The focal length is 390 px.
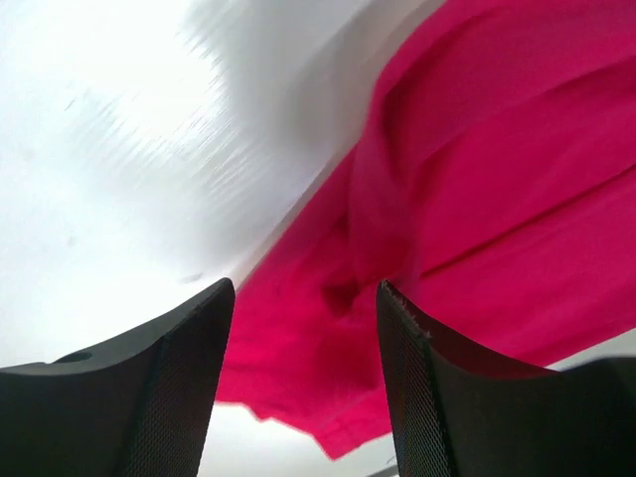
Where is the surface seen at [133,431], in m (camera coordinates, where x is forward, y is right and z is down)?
(0.070, -0.033, 0.034)

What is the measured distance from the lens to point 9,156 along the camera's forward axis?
0.528ft

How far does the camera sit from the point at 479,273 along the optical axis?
0.203 meters

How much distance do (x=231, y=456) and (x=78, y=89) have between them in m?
0.273

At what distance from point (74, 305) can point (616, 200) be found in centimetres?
28.0

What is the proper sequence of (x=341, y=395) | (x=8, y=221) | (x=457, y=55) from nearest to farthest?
(x=457, y=55) < (x=8, y=221) < (x=341, y=395)

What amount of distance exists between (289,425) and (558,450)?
240 mm

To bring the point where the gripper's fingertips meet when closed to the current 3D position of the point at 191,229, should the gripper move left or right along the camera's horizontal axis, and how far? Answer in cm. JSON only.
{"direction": "left", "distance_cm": 5.4}

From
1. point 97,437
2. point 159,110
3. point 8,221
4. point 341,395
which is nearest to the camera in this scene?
point 97,437

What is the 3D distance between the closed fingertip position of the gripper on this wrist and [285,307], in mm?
62

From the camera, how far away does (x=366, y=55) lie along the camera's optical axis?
14.7 cm

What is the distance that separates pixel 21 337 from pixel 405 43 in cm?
24.9

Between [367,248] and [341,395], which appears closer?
[367,248]

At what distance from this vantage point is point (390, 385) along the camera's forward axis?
0.378 feet

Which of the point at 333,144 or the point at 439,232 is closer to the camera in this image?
the point at 333,144

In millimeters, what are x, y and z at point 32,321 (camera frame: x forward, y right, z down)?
(212, -157, 44)

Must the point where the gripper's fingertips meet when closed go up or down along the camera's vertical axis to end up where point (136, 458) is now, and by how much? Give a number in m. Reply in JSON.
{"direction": "down", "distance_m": 0.025}

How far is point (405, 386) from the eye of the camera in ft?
0.315

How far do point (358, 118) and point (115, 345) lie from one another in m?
0.122

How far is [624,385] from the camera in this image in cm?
3.3

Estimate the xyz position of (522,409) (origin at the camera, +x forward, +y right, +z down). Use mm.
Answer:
(48, 25, 21)

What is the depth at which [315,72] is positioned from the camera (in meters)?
0.150

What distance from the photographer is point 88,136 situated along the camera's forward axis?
6.24 inches

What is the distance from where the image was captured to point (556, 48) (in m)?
0.130

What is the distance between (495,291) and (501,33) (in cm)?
13.1

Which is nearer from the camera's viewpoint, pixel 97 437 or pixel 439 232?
pixel 97 437

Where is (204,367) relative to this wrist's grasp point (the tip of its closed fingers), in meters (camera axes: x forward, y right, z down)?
(-0.038, -0.027, 0.019)
